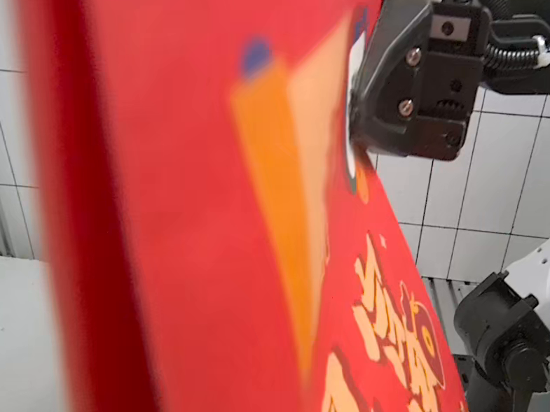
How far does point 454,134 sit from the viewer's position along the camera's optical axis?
24.1 centimetres

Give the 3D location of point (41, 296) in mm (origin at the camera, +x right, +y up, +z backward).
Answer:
(-321, -124, -683)

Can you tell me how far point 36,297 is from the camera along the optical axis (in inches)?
26.91

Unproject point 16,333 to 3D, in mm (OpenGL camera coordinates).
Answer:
(-318, -153, -606)

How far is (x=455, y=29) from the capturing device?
23.2cm

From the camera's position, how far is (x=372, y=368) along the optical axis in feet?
0.366

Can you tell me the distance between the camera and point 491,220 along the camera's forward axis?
0.699m

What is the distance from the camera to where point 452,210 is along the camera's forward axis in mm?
703

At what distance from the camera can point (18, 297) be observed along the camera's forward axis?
0.683 m

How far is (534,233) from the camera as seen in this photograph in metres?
0.693

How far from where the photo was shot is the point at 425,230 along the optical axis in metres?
0.721
